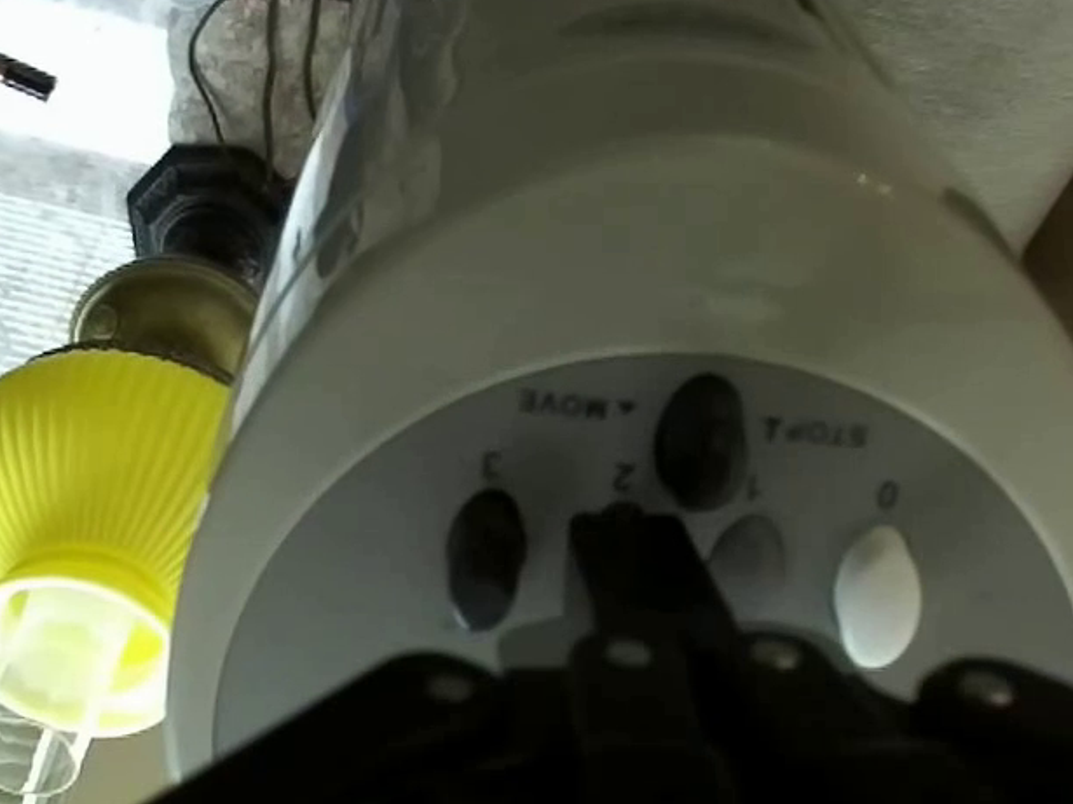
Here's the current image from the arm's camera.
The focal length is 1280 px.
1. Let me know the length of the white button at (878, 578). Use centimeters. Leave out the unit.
1.7
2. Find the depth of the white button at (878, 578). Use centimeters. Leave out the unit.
17.2
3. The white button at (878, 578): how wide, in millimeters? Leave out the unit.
11
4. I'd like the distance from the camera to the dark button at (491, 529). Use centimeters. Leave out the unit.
17.2
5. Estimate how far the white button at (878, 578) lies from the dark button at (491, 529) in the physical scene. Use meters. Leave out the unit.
0.052
